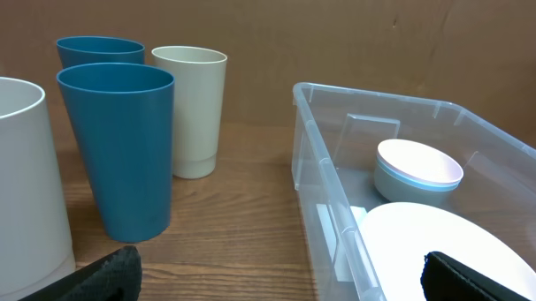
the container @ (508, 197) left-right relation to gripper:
Right.
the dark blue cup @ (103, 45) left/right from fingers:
9.0 inches to the left.
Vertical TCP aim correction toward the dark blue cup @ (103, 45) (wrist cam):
Up.
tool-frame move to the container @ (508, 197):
11.1 inches to the right / 5.0 inches down / 9.0 inches forward.
